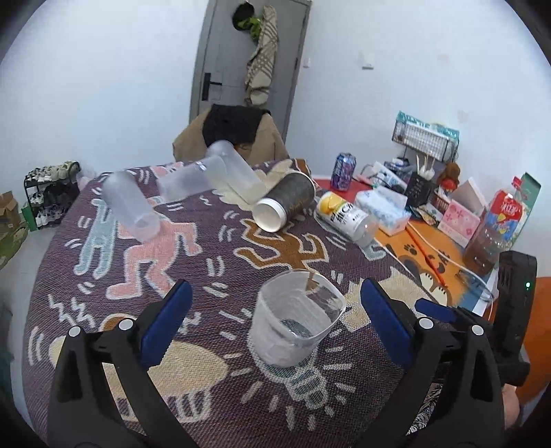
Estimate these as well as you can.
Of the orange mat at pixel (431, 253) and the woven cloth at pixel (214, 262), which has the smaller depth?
That's the woven cloth.
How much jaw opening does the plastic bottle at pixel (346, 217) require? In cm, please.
Probably around 6.3 centimetres.
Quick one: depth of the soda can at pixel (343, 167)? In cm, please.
The camera is 60.8 centimetres from the soda can at pixel (343, 167).
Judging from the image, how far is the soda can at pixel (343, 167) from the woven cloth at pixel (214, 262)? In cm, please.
About 47.8 centimetres, straight-line.
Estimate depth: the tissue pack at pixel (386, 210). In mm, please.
The camera is 471 millimetres from the tissue pack at pixel (386, 210).
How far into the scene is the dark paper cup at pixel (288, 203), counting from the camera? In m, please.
Somewhere near 0.387 metres.
